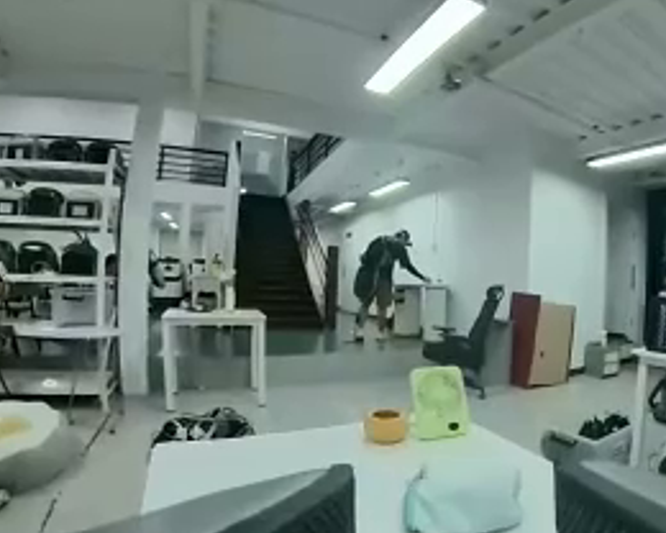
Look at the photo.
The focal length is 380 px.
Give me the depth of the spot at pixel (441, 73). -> Somewhere near 2.95 m.
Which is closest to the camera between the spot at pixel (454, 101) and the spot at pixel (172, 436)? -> The spot at pixel (172, 436), by the look of it.
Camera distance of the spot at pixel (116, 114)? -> The camera is 4.88 m from the spot at pixel (116, 114).
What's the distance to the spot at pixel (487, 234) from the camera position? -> 4.13 m or so.
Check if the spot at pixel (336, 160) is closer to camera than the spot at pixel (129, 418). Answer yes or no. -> no
